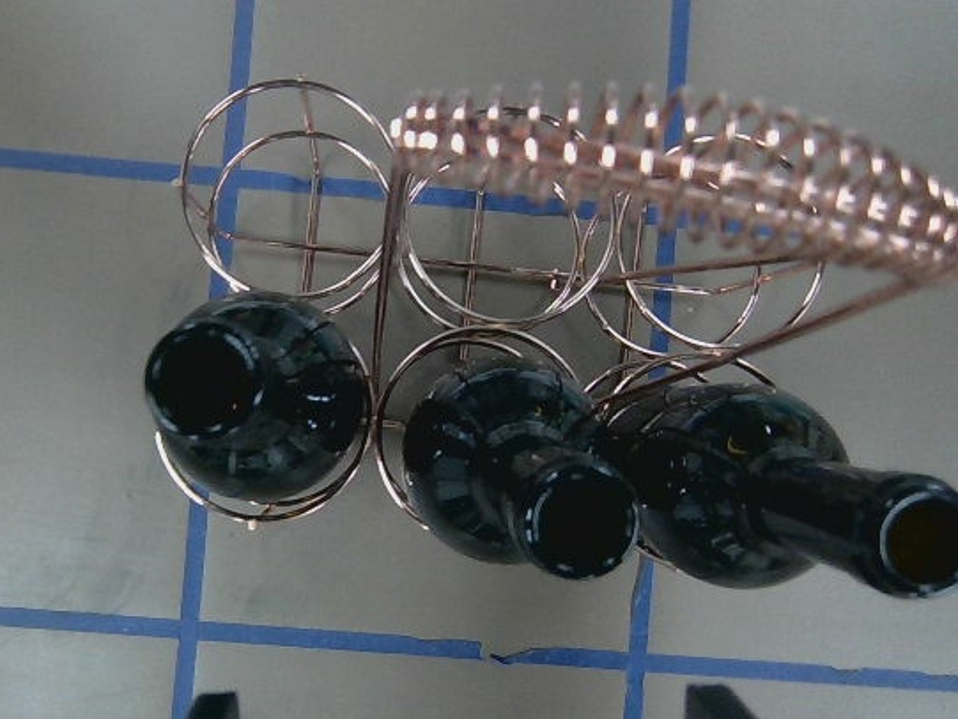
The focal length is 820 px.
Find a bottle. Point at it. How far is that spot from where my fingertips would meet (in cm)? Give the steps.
Where the fingertips would meet: pixel (459, 715), depth: about 16.0 cm
Bottle: pixel (257, 395), depth: about 18.1 cm
Forward = object depth - fingertip depth = 18.1 - 16.0 = 2.1 cm
Right of the fingertips: about -4.3 cm
Down from the fingertips: about -6.3 cm
Distance = sqrt(forward^2 + right^2 + down^2) = sqrt(2.1^2 + (-4.3)^2 + (-6.3)^2) = 7.9 cm
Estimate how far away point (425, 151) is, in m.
0.223
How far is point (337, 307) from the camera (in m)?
0.431
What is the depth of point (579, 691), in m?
0.435
